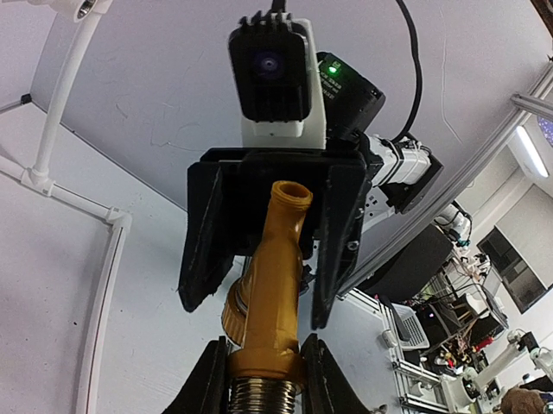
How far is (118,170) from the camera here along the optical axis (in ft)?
2.09

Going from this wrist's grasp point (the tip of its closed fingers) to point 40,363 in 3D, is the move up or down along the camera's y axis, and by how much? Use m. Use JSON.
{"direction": "down", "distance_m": 0.160}

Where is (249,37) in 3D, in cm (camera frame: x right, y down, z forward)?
(-0.9, -7.7, 12.3)

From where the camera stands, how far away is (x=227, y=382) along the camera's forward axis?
79 millimetres

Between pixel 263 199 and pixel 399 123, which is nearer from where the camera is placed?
pixel 263 199

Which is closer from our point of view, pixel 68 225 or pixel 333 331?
pixel 68 225

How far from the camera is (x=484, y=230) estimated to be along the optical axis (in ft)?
15.60

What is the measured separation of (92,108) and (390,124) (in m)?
0.71

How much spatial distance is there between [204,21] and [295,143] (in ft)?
1.61

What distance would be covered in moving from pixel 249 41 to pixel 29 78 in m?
0.80

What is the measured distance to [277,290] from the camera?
0.327 feet

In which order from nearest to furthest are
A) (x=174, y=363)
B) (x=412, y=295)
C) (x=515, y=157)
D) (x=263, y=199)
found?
(x=263, y=199) < (x=174, y=363) < (x=412, y=295) < (x=515, y=157)

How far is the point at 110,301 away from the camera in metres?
0.41

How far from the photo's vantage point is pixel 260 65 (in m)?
0.14

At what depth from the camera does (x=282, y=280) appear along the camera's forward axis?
104mm

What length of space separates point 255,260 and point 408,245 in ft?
4.49

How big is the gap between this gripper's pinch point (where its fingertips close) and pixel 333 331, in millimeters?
685

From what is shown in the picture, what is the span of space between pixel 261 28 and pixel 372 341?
867mm

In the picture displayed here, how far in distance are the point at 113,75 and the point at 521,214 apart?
21.403ft

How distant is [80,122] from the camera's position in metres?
0.63

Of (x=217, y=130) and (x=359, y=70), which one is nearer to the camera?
(x=359, y=70)

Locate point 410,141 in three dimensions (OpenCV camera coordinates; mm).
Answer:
(220, -94, 415)

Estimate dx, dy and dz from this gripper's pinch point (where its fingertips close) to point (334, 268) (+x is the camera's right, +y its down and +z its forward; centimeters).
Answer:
(2.6, -2.5, 2.1)

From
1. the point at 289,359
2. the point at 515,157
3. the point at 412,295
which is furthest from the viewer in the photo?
the point at 515,157

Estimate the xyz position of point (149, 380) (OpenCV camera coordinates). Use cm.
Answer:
(-17.6, 26.3, 35.2)

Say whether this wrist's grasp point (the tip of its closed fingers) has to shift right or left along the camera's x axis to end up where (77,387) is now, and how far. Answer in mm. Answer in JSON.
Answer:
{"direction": "left", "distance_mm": 253}

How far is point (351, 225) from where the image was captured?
13.3 cm
